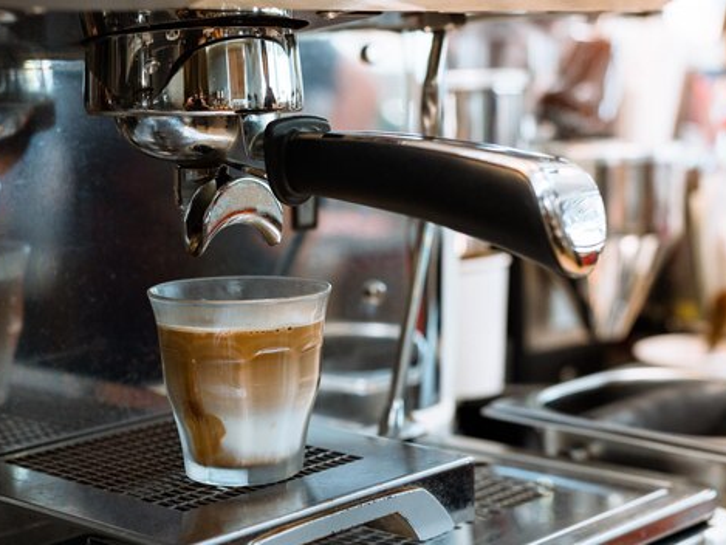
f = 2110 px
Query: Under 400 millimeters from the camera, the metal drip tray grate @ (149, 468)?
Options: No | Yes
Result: No
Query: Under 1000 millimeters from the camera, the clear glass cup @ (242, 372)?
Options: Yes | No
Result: Yes
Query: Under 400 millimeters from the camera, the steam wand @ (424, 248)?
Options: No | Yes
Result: No
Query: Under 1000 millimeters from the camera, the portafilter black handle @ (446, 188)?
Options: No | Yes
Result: Yes
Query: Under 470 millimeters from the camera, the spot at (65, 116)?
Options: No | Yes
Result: No
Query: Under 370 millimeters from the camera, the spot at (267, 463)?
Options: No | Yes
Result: No
